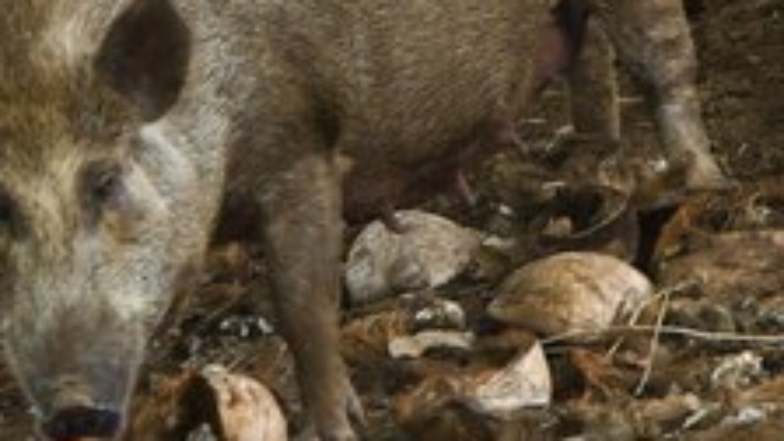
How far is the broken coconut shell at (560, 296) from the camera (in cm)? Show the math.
Opposite edges: (488, 303), (652, 302)
Real size ≈ 25.4 cm
Apparent size = √((652 − 488)² + (303 − 302)²) = 164 px
Focal length ≈ 3070 px
Depth = focal length × real size / apparent size = 3070 × 25.4 / 164 = 475.5 cm
